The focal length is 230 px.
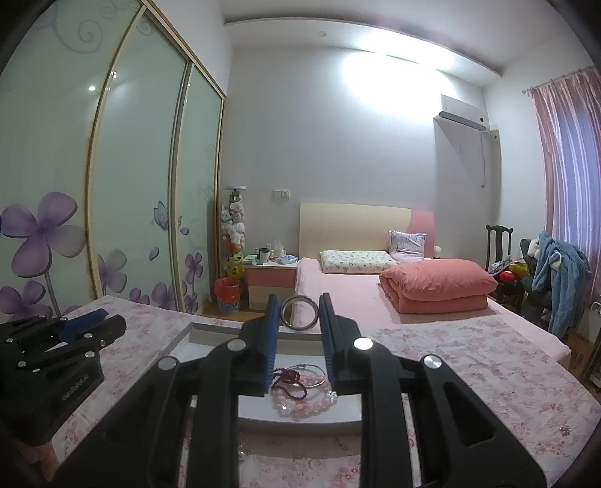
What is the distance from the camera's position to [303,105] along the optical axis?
2.155m

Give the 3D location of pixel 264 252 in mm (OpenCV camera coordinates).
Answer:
(-329, 69, 2155)

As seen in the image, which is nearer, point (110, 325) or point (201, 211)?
point (110, 325)

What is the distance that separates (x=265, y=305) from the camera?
6.893 ft

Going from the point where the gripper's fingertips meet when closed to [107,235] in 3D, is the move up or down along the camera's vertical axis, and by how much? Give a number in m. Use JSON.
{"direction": "up", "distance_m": 0.084}

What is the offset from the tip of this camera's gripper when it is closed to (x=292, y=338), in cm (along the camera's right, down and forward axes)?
(-1.4, 13.5, 26.9)

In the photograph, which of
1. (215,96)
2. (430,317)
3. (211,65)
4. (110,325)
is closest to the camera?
(110,325)

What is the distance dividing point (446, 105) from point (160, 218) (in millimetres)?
3092

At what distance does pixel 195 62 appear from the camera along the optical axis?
1.296 metres

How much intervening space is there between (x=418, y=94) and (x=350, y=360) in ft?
10.077

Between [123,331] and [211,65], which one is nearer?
[123,331]

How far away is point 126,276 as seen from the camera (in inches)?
39.78

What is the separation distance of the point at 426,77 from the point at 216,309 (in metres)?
3.657

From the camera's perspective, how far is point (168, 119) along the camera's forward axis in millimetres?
1257

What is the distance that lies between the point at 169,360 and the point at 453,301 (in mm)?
1414

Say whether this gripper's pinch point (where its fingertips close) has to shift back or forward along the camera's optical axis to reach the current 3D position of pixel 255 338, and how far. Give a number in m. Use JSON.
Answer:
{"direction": "back", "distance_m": 0.044}

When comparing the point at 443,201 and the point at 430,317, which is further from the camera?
the point at 443,201

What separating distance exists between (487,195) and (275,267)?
9.175ft

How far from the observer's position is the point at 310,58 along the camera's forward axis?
2057 mm

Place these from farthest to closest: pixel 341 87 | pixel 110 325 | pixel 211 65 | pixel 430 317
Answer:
pixel 341 87 → pixel 211 65 → pixel 430 317 → pixel 110 325

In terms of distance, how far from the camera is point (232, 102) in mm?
2157

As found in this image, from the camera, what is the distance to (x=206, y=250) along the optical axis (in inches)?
83.08

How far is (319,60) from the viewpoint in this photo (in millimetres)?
2058

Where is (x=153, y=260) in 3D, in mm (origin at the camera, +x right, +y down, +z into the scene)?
(-954, 100, 1290)

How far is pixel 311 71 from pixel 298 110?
1.871 ft

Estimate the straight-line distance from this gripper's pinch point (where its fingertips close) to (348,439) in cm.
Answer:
21.4

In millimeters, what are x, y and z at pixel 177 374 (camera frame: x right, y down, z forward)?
(-41, 43, 61)
